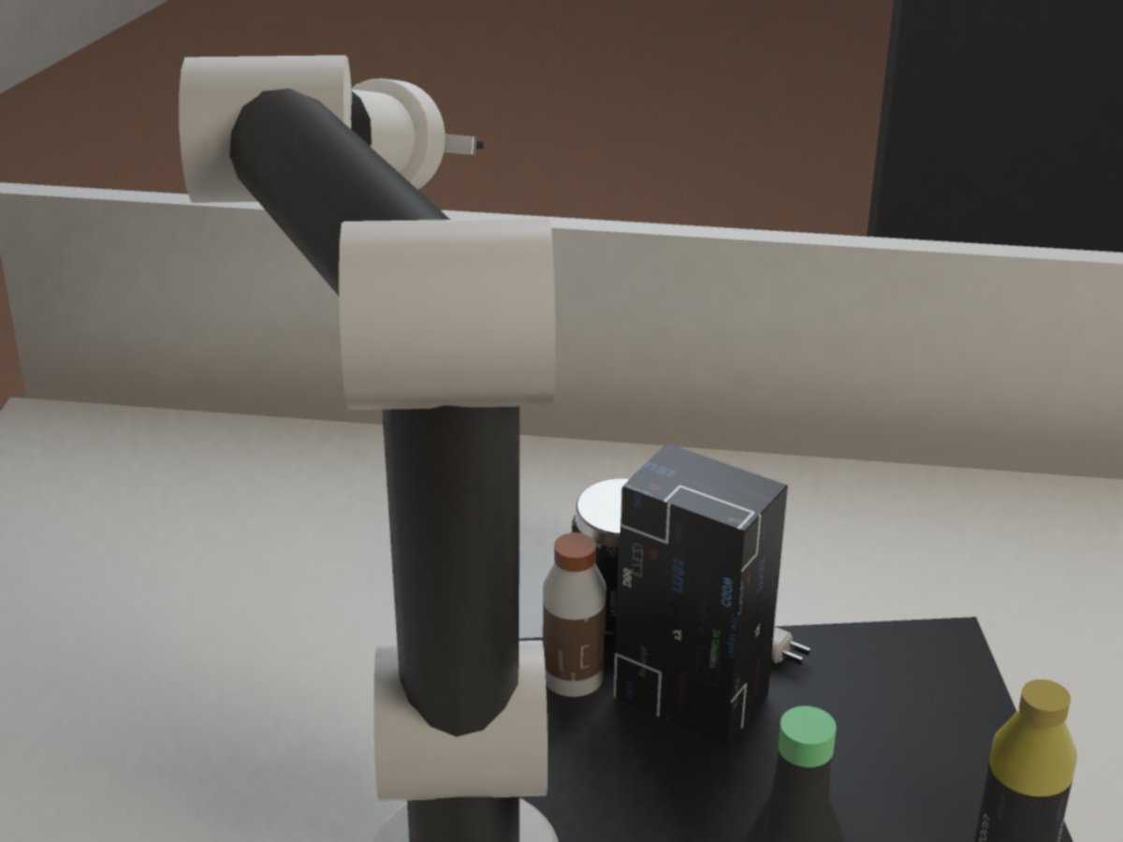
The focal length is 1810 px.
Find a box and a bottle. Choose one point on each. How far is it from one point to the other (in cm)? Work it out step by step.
Box: pixel (697, 590), depth: about 124.8 cm
Bottle: pixel (574, 617), depth: about 130.6 cm
Difference in the image plane: about 8.8 cm
Depth difference = 130.6 - 124.8 = 5.8 cm
Straight-line distance = sqrt(difference in the image plane^2 + depth difference^2) = sqrt(8.8^2 + 5.8^2) = 10.5 cm
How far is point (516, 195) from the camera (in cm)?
401.1
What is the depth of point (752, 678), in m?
1.306
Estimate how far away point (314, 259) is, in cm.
98.7
